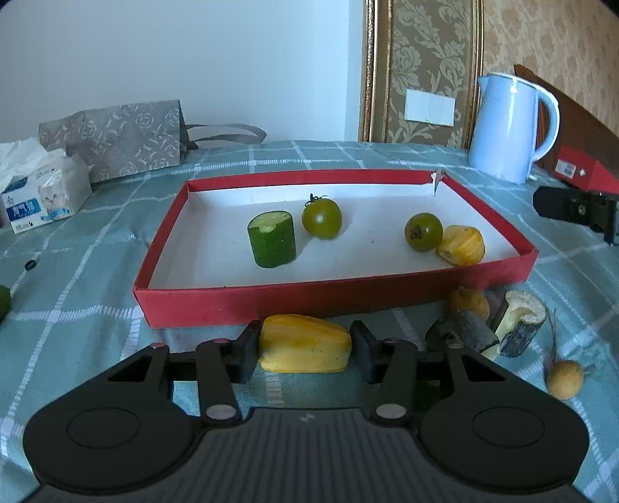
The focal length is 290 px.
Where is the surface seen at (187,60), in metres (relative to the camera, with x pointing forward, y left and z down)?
(0.568, 0.305, -0.504)

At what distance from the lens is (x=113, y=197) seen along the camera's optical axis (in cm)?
35.4

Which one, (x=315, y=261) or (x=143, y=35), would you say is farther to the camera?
(x=143, y=35)

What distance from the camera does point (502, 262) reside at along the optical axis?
0.603 ft

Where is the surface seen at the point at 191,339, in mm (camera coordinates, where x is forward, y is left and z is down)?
(163, 71, 50)

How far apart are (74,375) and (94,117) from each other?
0.439 m

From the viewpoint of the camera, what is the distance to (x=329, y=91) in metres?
0.699

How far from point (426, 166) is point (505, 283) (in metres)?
0.348

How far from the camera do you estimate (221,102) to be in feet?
2.149

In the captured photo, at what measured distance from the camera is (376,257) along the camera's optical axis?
0.240 meters

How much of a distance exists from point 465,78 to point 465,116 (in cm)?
12.4

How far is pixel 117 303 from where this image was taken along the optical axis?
18.3 cm

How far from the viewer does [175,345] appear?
15.8 cm

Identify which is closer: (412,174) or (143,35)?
(412,174)

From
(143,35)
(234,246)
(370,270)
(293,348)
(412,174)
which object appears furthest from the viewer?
(143,35)

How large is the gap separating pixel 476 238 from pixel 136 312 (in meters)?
0.277

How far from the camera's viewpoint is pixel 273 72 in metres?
0.641

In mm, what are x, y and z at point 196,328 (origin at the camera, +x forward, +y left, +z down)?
(171, 70, 45)

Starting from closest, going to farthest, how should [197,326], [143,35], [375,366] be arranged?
[375,366] < [197,326] < [143,35]

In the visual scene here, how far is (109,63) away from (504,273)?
918 mm

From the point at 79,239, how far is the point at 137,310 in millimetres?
169

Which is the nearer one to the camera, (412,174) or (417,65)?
(412,174)

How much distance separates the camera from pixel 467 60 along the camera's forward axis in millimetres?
618
